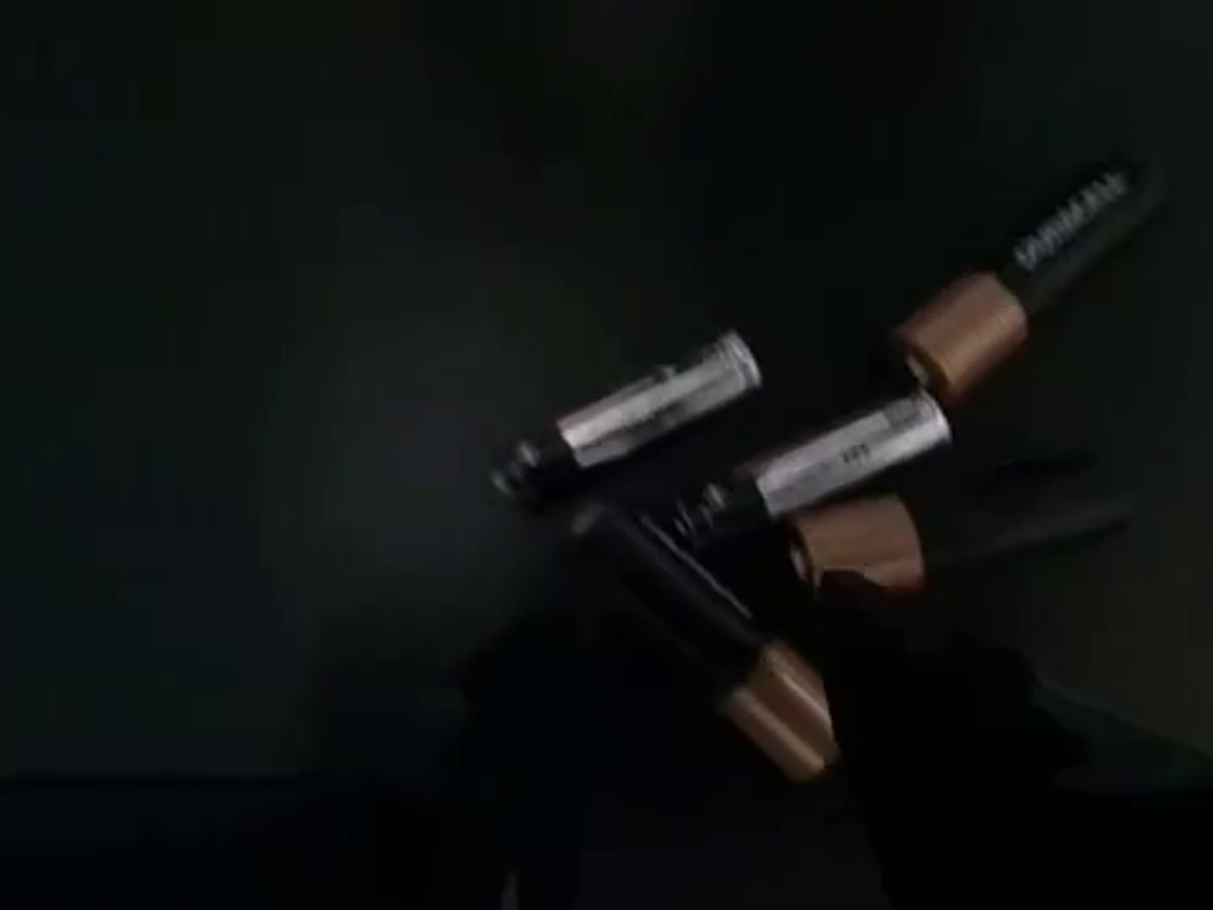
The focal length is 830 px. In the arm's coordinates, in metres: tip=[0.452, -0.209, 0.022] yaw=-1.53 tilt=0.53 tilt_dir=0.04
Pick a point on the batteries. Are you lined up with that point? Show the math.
Batteries: pixel (862, 542)
Spot straight below the gripper: (699, 600)
Error right in the picture ≈ 0.024 m
Error up in the picture ≈ 0.008 m
Picture right, in the arm's axes = (cos(yaw), sin(yaw)) = (cos(-1.53), sin(-1.53)) = (0.041, -0.999)
Picture up, in the arm's axes = (-sin(yaw), cos(yaw)) = (0.999, 0.041)
Move = error right * picture right + error up * picture up = 0.024 * (0.041, -0.999) + 0.008 * (0.999, 0.041) = (0.009, -0.024) m
New position = tip + move = (0.452, -0.209) + (0.009, -0.024) = (0.461, -0.233) m
Length of the move = sqrt(0.009^2 + (-0.024)^2) = 0.026 m
Lined up (within 0.02 m)? 0.026 >= 0.02, so no
